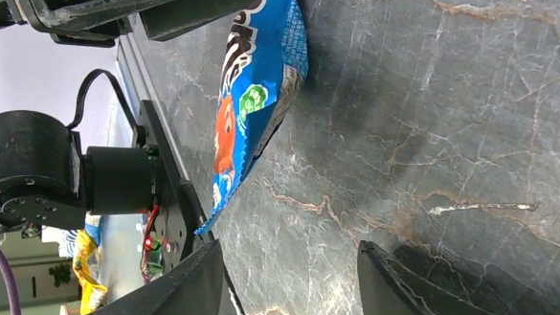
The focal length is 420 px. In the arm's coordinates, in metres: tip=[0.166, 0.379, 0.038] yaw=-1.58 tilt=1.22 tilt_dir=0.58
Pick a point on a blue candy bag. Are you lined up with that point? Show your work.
Blue candy bag: at (263, 77)
Where the gripper would land if lowered vertically: (357, 245)
Offset right in the picture ≈ -0.012 m
Offset up in the picture ≈ 0.065 m
Picture right, in the arm's axes = (cos(yaw), sin(yaw)) = (cos(-1.58), sin(-1.58)) = (-0.009, -1.000)
Picture up, in the arm's axes = (-sin(yaw), cos(yaw)) = (1.000, -0.009)
Move = offset right · picture right + offset up · picture up = -0.012 · (-0.009, -1.000) + 0.065 · (1.000, -0.009) = (0.065, 0.011) m
Goal = tip + move = (0.166, 0.379) + (0.065, 0.011) = (0.231, 0.390) m
Distance to move = √(0.065² + 0.011²) = 0.066 m
Lined up (within 0.02 m)? 0.066 ≥ 0.02, so no
